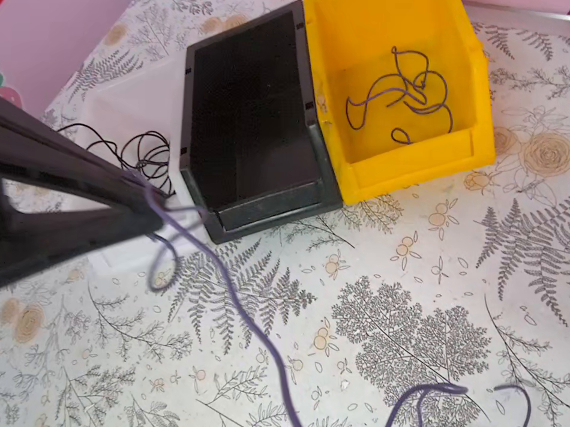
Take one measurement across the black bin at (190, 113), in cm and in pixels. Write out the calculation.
Actual size: about 18.6 cm
Edge pixels: (229, 29), (269, 227)
Size in the image = sqrt((269 - 229)^2 + (227 - 29)^2) = 202 px
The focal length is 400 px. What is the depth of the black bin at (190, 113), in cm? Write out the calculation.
Distance = focal length * actual size / size in the image = 400 * 18.6 / 202 = 36.8 cm
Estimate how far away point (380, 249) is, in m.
0.335
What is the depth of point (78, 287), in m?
0.428
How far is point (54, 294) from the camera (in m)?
0.435
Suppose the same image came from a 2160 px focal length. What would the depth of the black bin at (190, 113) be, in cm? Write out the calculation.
Distance = focal length * actual size / size in the image = 2160 * 18.6 / 202 = 198.9 cm
